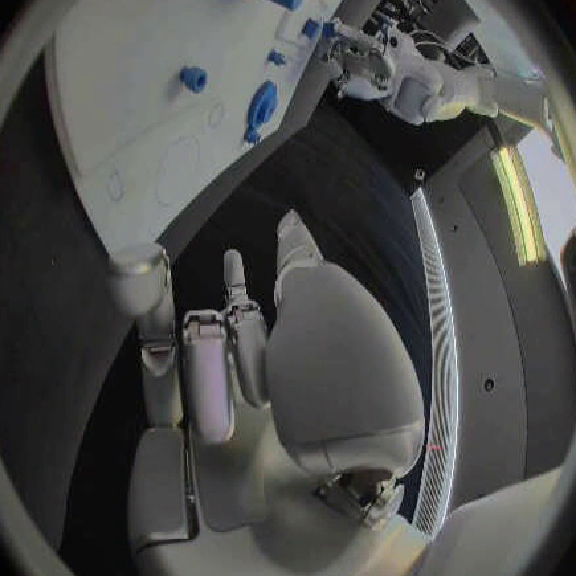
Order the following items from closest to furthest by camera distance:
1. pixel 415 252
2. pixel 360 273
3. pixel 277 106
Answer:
pixel 277 106, pixel 360 273, pixel 415 252

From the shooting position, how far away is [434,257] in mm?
1462

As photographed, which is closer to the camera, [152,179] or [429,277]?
[152,179]

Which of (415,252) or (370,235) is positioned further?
(415,252)

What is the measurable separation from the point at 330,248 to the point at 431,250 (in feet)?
4.700

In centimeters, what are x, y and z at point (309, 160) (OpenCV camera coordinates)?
(15.9, -74.0, 117.3)

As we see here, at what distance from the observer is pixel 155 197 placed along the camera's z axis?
0.427 ft

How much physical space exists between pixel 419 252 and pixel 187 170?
6.793ft

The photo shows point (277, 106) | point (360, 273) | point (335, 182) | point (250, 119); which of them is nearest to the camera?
point (250, 119)

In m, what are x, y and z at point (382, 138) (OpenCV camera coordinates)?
(1.387, -1.748, 2.065)

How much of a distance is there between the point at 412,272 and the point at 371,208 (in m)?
0.564

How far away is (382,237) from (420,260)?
2.253 feet

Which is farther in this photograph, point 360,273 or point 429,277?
point 429,277

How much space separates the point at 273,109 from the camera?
0.722 feet

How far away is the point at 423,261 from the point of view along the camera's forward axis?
1.554 metres

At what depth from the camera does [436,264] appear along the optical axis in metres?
1.416

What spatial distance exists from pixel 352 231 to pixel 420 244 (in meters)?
1.232

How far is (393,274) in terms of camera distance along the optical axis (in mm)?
1157

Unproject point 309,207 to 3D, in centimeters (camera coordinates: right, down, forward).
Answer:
(12.2, -36.8, 97.5)

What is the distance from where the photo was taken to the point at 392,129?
6.307ft

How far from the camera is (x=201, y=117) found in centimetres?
12.6

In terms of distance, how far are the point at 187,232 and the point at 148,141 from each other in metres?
0.178

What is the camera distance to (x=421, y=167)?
204.4 cm
